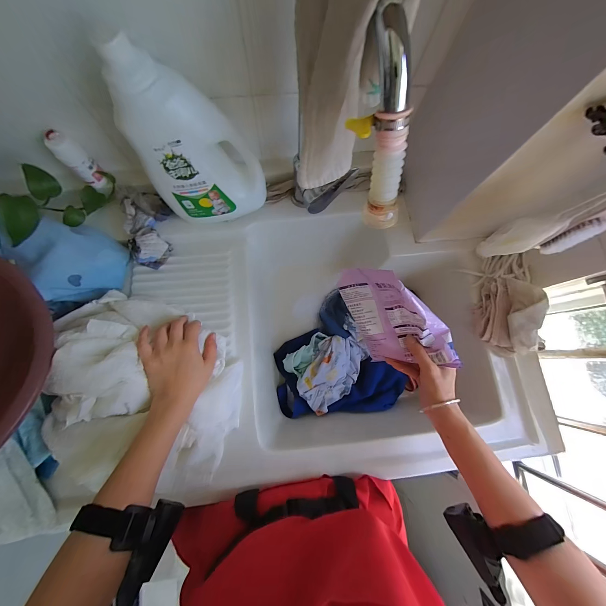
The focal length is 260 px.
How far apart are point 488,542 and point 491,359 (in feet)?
0.937

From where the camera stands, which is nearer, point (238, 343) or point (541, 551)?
point (541, 551)

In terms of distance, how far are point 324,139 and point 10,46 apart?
576 mm

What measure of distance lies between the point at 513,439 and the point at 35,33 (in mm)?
1069

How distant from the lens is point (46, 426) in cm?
38.6

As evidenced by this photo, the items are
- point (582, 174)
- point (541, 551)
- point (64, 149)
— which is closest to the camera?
point (541, 551)

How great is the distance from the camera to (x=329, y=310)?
2.123 ft

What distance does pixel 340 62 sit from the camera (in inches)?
8.13

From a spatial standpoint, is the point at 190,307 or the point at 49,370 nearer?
the point at 49,370

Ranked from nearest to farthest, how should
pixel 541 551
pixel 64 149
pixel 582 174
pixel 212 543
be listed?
1. pixel 541 551
2. pixel 582 174
3. pixel 212 543
4. pixel 64 149

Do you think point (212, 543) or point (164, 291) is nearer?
point (212, 543)

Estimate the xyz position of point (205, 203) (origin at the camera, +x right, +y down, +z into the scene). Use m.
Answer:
(-0.167, -0.172, 0.443)

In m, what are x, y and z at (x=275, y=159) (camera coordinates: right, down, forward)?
(-0.053, -0.281, 0.501)

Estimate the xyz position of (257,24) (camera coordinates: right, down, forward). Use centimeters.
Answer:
(-5.7, -35.3, 32.5)

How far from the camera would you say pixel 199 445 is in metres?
0.381

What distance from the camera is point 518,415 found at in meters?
0.456

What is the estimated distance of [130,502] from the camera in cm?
28.1

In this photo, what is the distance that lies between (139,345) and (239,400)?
0.178m

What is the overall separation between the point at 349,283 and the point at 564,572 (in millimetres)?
395

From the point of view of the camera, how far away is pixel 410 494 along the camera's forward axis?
1.161 m

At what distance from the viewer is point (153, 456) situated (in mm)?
313

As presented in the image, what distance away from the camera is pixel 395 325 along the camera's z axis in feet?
1.333

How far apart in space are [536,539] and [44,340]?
2.068 feet
